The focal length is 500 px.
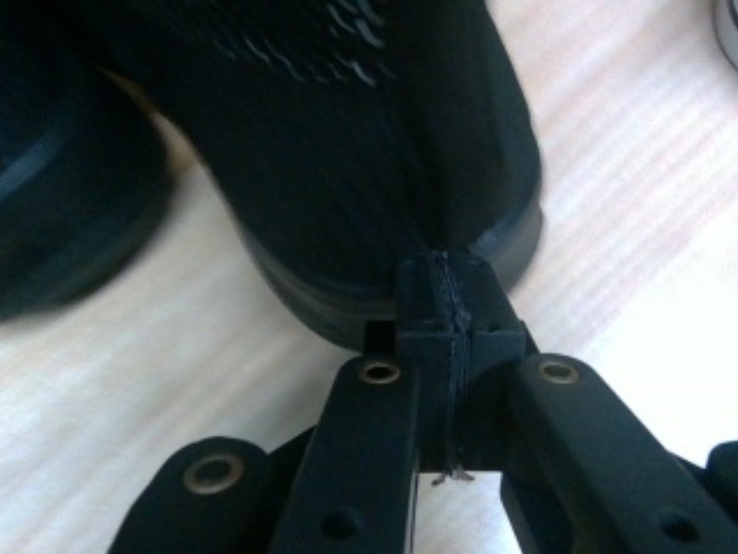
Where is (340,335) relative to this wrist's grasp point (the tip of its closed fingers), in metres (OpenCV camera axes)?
(-0.023, 0.010, 0.035)

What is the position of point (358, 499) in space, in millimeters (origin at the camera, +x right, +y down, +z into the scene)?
(-1, 23, 52)

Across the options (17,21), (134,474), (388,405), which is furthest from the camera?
(134,474)

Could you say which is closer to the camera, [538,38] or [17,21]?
[17,21]

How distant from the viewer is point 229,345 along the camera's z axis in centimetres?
16.0

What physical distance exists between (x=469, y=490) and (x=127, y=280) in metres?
0.128

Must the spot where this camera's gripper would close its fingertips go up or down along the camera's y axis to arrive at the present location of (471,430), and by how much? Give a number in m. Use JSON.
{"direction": "down", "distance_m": 0.018}

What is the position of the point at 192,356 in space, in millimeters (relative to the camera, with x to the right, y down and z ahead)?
(-55, 25, 160)

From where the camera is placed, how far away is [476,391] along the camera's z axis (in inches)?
3.14

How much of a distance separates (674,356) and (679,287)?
0.022 meters

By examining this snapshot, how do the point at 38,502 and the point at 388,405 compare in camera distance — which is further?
the point at 38,502

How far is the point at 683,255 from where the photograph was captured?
0.506 feet

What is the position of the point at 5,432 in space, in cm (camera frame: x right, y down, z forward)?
(-11.1, 4.8, 15.7)

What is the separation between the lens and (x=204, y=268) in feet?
0.558

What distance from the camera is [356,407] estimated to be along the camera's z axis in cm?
6.7

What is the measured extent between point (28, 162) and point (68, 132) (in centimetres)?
1.2

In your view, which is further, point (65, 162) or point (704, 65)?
point (704, 65)

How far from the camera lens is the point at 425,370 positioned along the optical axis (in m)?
0.079

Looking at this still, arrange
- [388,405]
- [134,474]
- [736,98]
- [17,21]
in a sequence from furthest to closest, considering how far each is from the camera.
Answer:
[736,98] > [134,474] > [17,21] > [388,405]

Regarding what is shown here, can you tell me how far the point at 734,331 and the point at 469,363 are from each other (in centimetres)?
11.5

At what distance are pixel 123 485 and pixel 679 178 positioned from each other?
0.200 m

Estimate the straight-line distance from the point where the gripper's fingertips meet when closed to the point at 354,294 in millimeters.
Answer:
19

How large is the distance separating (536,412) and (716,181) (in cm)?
14.4

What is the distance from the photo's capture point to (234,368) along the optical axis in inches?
6.18

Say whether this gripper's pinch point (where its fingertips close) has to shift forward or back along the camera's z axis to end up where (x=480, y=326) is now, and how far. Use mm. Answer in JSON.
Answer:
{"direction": "back", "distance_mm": 34}

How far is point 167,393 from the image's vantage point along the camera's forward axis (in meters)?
0.156

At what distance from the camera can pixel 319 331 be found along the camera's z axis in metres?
0.154
